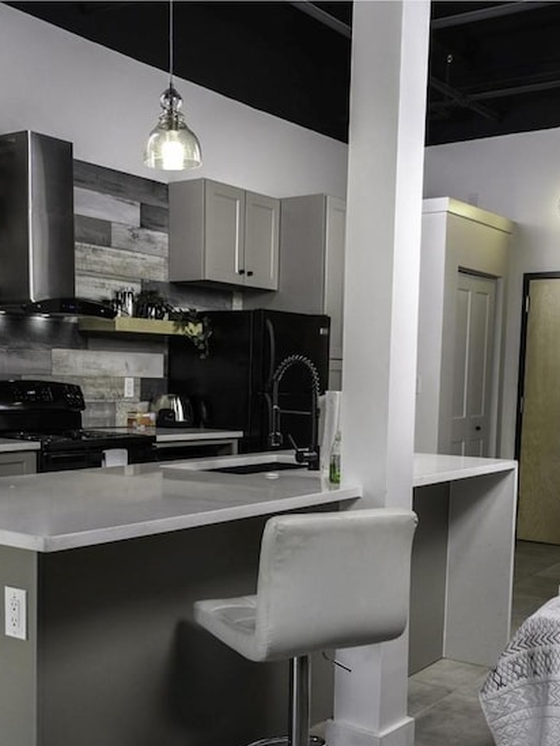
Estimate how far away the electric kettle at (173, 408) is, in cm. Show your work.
Edge pixels: (151, 409), (201, 409)
Actual size ≈ 32.1 cm
Size in the image = 201 - 151 = 50 px
Focal length ≈ 890 px
Depth = focal length · actual size / size in the image = 890 · 32.1 / 50 = 571.4 cm
